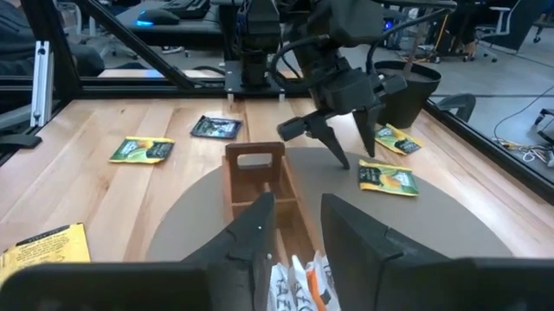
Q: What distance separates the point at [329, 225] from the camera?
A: Maybe 95 millimeters.
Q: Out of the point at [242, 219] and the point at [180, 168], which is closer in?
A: The point at [242, 219], by the look of it.
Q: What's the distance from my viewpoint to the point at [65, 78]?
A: The point at [65, 78] sits about 519 millimeters away.
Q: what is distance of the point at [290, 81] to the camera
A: Looks like 653 millimeters.
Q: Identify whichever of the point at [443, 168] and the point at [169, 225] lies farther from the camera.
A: The point at [443, 168] is farther.
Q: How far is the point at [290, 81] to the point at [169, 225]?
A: Estimated: 454 millimeters.
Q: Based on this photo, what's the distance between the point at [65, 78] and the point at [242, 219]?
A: It comes to 604 millimeters.
